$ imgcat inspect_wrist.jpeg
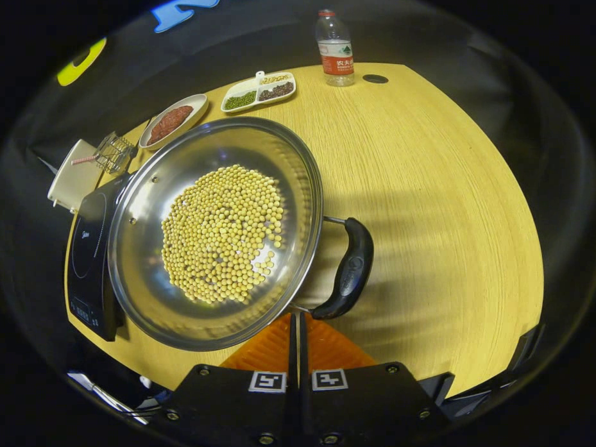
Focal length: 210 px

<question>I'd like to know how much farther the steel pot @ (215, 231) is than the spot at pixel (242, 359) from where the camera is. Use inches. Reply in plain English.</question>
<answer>Approximately 5.8 in.</answer>
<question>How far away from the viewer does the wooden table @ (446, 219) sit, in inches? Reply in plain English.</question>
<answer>It's about 7.7 in away.</answer>
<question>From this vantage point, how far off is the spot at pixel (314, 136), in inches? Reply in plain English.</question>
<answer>The camera is 11.0 in from the spot at pixel (314, 136).</answer>
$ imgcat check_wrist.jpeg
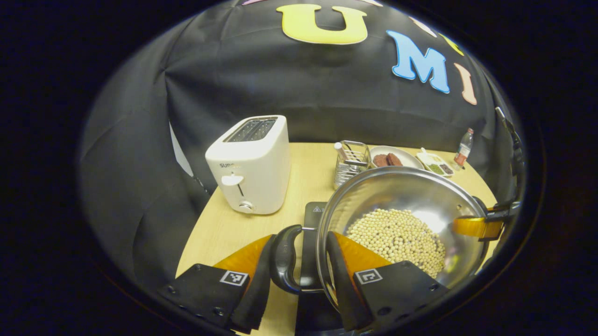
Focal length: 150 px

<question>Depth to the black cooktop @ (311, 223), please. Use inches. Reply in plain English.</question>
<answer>Maybe 9.8 in.</answer>
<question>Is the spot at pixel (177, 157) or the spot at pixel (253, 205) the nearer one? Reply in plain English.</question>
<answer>I'd say the spot at pixel (253, 205).</answer>
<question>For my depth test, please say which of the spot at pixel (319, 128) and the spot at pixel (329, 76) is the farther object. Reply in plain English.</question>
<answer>The spot at pixel (319, 128) is the farther one.</answer>
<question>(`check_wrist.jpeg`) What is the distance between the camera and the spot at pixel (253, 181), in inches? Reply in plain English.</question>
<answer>9.6 in, roughly.</answer>
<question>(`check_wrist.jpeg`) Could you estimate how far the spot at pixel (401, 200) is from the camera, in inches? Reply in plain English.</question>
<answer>Depth: 8.6 in.</answer>
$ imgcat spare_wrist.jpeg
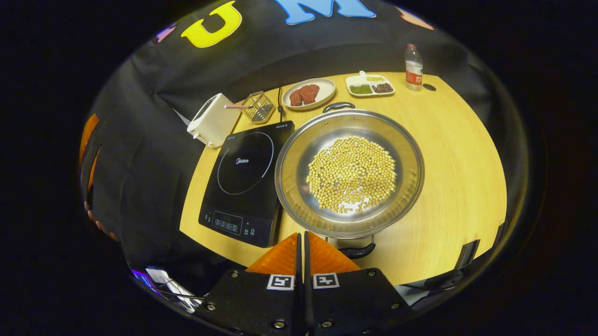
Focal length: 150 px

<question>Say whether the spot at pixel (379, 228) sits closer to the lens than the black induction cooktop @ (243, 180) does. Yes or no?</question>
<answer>Yes.</answer>
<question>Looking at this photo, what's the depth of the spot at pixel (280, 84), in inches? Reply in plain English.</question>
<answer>Around 24.2 in.</answer>
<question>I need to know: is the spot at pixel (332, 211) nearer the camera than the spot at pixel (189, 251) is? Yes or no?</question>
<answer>Yes.</answer>
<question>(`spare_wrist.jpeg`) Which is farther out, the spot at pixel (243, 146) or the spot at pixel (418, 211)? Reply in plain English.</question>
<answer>The spot at pixel (243, 146), I'd say.</answer>
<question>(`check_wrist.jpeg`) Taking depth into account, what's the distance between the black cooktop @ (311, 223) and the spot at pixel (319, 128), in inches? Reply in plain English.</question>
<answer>roughly 17.4 in</answer>
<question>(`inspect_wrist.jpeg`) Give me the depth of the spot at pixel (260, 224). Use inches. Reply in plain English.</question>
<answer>Roughly 8.6 in from the viewpoint.</answer>
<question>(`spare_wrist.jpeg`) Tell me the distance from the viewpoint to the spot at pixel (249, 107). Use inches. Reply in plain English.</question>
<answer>I'd estimate 16.9 in.</answer>
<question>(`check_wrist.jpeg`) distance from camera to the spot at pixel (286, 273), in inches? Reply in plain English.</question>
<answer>Looks like 3.4 in.</answer>
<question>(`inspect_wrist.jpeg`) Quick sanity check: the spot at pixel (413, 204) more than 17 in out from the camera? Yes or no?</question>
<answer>No.</answer>
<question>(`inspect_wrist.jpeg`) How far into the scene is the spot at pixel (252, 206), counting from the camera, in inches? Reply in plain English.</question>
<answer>The depth is 8.9 in.</answer>
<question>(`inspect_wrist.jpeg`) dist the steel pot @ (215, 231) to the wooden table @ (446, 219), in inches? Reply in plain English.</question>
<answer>I'd say 10.7 in.</answer>
